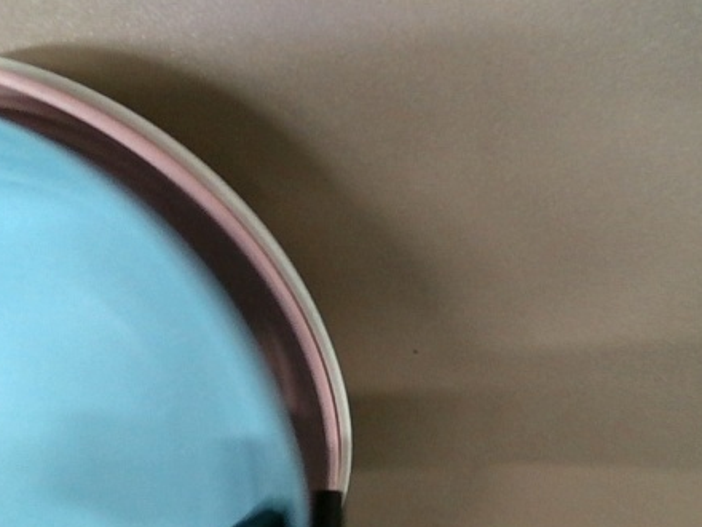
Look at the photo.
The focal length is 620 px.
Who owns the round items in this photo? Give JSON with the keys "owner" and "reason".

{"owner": null, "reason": "The photo can't show who owns them."}

Depth reading at the spot at pixel (323, 26)? In millimetres, please. Answer in a sentence.

Relative to the camera, the spot at pixel (323, 26) sits at a depth of 147 mm.

Estimate the distance that separates the spot at pixel (120, 200) and the spot at pixel (699, 455). In millimetres, please. Answer in a sentence.

The segment joining the spot at pixel (120, 200) and the spot at pixel (699, 455) has a length of 166 mm.

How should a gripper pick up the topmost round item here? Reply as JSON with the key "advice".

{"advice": "Grip it gently by the rim, lift it slowly and keep it level so it doesn't knock what lies under it."}

What is the true 3D distance from the spot at pixel (61, 430) to the blue plate at (32, 388)? In millimetres, please. Answer in a sentence.

The spot at pixel (61, 430) and the blue plate at (32, 388) are 14 mm apart.

Would the spot at pixel (559, 337) be more than 300 mm from the camera in this shot? (Y/N)

N

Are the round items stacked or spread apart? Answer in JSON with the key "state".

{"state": "stacked"}

